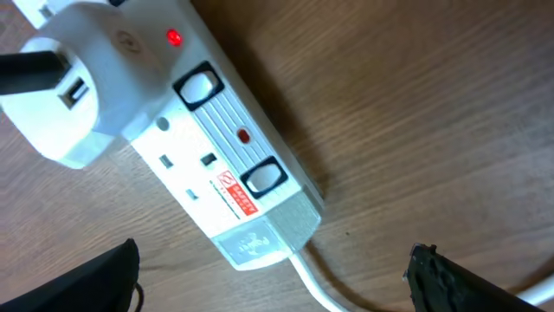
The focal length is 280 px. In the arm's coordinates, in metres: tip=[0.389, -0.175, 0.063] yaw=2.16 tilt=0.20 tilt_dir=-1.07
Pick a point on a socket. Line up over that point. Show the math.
Socket: at (217, 147)
Spot straight below the gripper: (295, 182)
Error right in the image ≈ -0.039 m
Error up in the image ≈ 0.018 m
Image right, in the arm's axes = (cos(yaw), sin(yaw)) = (cos(2.16), sin(2.16)) = (-0.556, 0.831)
Image up, in the arm's axes = (-sin(yaw), cos(yaw)) = (-0.831, -0.556)
Move = error right * image right + error up * image up = -0.039 * (-0.556, 0.831) + 0.018 * (-0.831, -0.556) = (0.007, -0.042) m
New position = tip + move = (0.389, -0.175) + (0.007, -0.042) = (0.396, -0.217) m
Length of the move = sqrt(0.007^2 + (-0.042)^2) = 0.043 m
Lined up before moving (within 0.02 m)? 0.043 >= 0.02, so no
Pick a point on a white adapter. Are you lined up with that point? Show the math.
White adapter: at (79, 87)
Spot straight below the gripper: (295, 182)
Error right in the image ≈ -0.075 m
Error up in the image ≈ 0.051 m
Image right, in the arm's axes = (cos(yaw), sin(yaw)) = (cos(2.16), sin(2.16)) = (-0.556, 0.831)
Image up, in the arm's axes = (-sin(yaw), cos(yaw)) = (-0.831, -0.556)
Move = error right * image right + error up * image up = -0.075 * (-0.556, 0.831) + 0.051 * (-0.831, -0.556) = (-0.001, -0.091) m
New position = tip + move = (0.389, -0.175) + (-0.001, -0.091) = (0.388, -0.266) m
Length of the move = sqrt((-0.001)^2 + (-0.091)^2) = 0.091 m
Lined up (within 0.02 m)? 0.091 >= 0.02, so no
